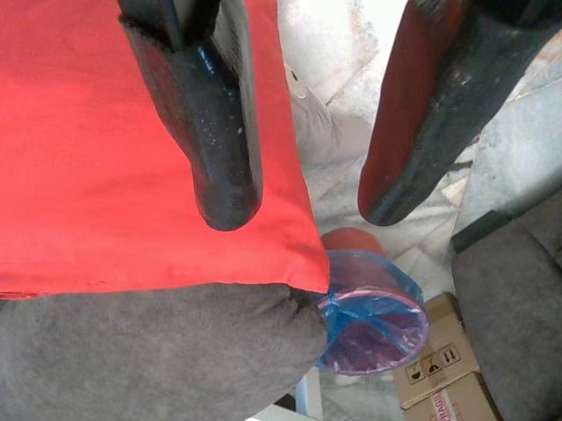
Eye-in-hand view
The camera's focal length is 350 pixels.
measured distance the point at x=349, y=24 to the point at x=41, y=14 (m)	0.54
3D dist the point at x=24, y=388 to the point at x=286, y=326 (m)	0.30
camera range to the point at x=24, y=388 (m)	0.37
